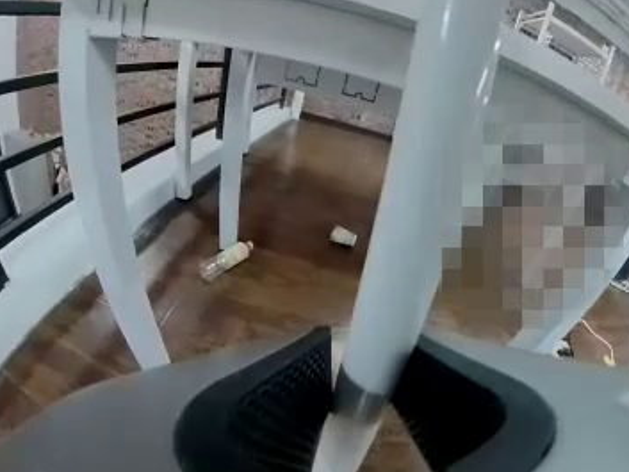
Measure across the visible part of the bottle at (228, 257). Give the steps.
True size ≈ 20.8 cm
Edges: (200, 275), (252, 243)
Size in the image = √((252 − 200)² + (275 − 243)²) = 61 px
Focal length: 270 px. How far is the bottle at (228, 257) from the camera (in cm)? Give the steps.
Distance = focal length × true size ÷ size in the image = 270 × 20.8 ÷ 61 = 92.1 cm
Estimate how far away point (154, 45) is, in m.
2.707
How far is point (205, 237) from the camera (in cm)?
96.7
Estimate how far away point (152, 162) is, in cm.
106.4
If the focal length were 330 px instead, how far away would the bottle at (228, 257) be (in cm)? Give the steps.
Distance = focal length × true size ÷ size in the image = 330 × 20.8 ÷ 61 = 112.5 cm
